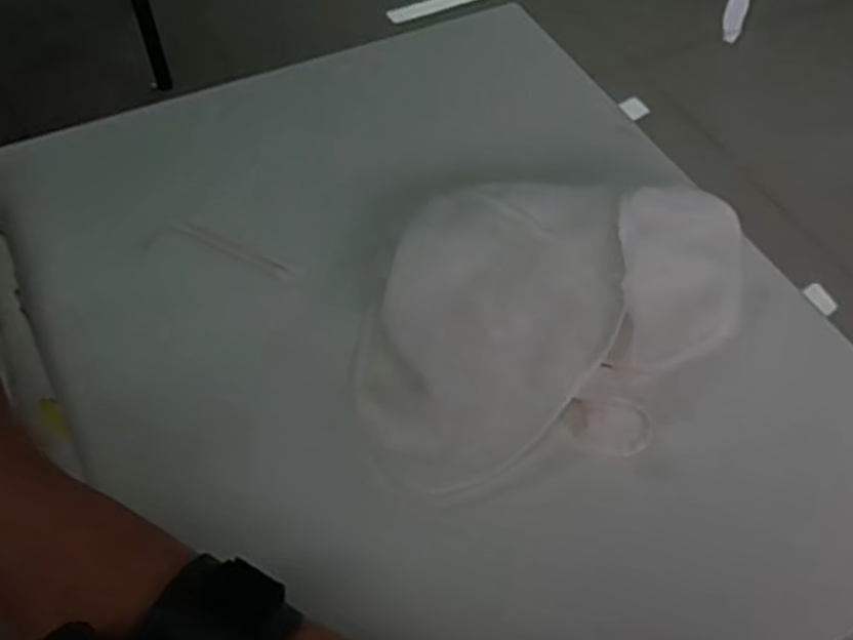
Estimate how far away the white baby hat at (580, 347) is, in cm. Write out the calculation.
Opposite edges: (363, 339), (731, 337)
Real size ≈ 15.2 cm
Apparent size = √((731 − 363)² + (339 − 337)²) = 368 px
Focal length ≈ 810 px
Depth = focal length × real size ÷ apparent size = 810 × 15.2 ÷ 368 = 33.5 cm
